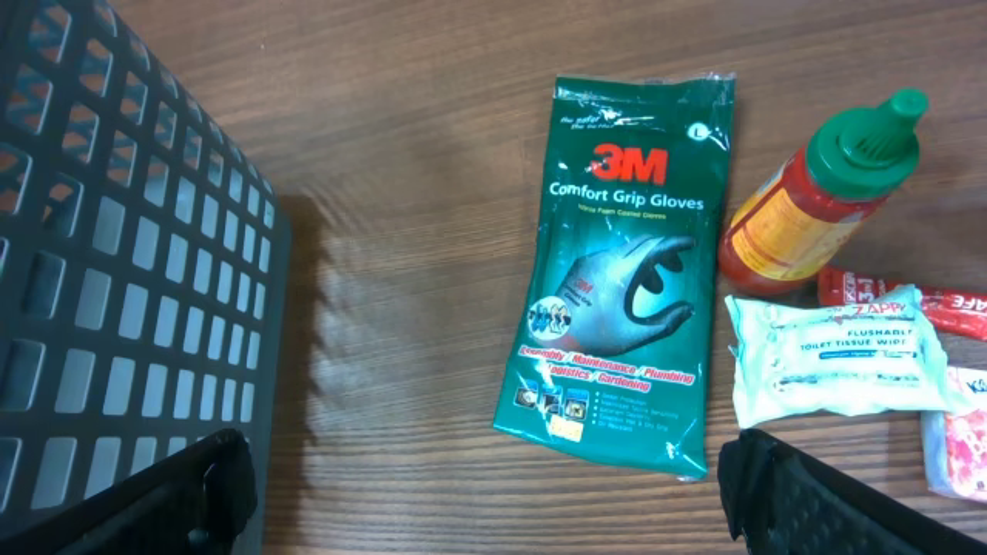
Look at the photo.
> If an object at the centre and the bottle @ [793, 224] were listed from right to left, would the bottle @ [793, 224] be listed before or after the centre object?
before
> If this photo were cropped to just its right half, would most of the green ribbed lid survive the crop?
yes
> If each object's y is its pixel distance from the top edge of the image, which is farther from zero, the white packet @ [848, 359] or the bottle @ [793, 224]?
the white packet
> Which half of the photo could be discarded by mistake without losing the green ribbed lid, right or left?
left
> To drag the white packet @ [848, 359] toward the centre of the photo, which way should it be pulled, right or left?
left
